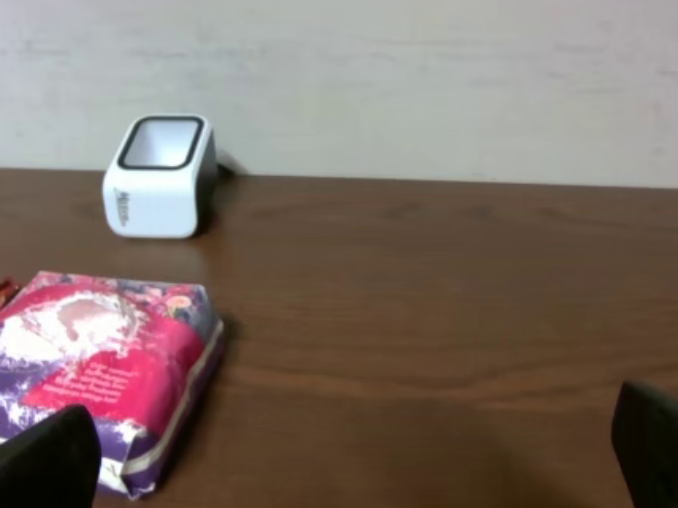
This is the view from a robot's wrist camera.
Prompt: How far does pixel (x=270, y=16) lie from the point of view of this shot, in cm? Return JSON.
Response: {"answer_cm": 53.4}

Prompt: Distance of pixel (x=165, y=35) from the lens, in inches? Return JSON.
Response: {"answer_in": 21.8}

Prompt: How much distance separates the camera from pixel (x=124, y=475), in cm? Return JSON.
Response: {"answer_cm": 24.1}

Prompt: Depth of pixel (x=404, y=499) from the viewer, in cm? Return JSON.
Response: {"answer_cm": 26.2}

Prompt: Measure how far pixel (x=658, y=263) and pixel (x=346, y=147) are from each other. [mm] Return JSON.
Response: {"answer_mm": 339}

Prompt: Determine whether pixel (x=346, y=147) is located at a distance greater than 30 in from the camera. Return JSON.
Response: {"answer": false}

